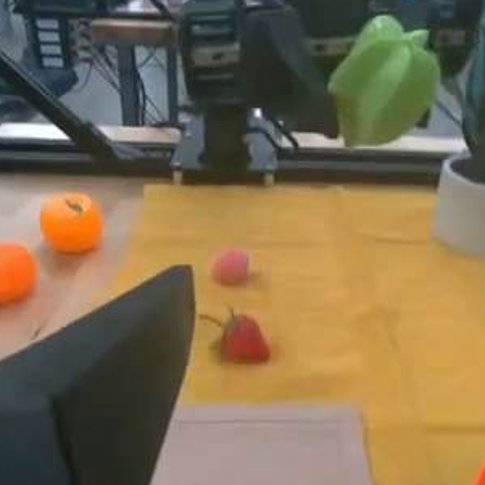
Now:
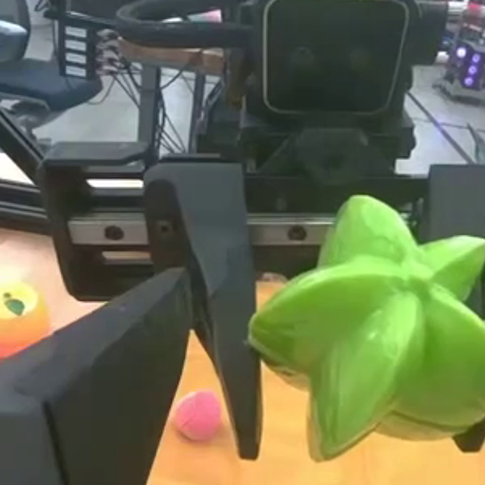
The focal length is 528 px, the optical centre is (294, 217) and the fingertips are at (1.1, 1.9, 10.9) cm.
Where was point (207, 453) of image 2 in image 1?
[240, 290]
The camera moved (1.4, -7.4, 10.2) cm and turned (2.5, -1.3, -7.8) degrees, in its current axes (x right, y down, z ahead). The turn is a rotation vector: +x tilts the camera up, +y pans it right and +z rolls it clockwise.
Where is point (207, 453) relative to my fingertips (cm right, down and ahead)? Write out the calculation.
In image 1: (240, 290)
Lens distortion: small
Corrected for the turn = (240, 290) rotated by (-2.5, 1.3, 7.8) degrees = (241, 306)
Parallax in y = 306 - 453 = -147 px
Pixels from centre = 306 - 217 = 89 px
Depth = (focal length · move down - pixels from centre · move ahead) / parallax = (528 · (-7.4) - 89 · 10.2) / (-147) = (-3907.2 - 907.8) / (-147) = -4815 / (-147) = 32.8 cm
Right of the camera ≈ -5.5 cm
Down from the camera ≈ 14.8 cm
From the fingertips = (right, down, depth) - fingertips = (-5.5, 14.8, 32.8) - (1.1, 1.9, 10.9) = (-6.6, 12.9, 21.9) cm
Would the fingertips close on that exact spot? no
